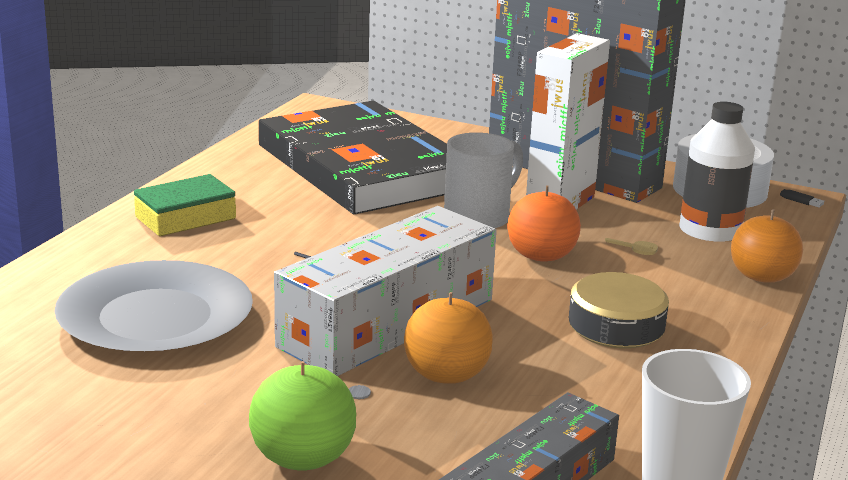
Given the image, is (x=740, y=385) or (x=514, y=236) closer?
(x=740, y=385)

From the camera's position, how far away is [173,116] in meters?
3.497

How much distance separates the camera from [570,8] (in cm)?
139.8

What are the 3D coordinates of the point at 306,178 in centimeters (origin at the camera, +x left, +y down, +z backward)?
(12.9, -6.7, -144.8)

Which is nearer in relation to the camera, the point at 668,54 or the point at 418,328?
the point at 418,328

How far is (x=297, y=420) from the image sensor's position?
0.916 metres

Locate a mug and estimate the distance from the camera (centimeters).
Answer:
(481, 176), 132.2 centimeters

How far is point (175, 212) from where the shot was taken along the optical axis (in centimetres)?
130.2

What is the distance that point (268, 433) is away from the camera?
3.026 ft

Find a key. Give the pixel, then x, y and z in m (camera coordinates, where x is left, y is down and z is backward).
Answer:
[637, 246], at (-0.213, 0.006, -1.317)

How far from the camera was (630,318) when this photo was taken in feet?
3.671

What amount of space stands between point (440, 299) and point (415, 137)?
458 mm

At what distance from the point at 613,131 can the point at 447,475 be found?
623mm

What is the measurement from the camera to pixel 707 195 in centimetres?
132.5

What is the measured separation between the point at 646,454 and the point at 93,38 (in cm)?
318.0

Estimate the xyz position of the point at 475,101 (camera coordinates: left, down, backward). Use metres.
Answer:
(-0.072, -0.195, -1.859)

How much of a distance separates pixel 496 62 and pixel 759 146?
305 millimetres

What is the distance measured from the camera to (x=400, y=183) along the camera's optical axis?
138.9cm

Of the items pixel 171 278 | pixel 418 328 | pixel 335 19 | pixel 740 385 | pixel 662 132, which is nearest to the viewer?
pixel 740 385
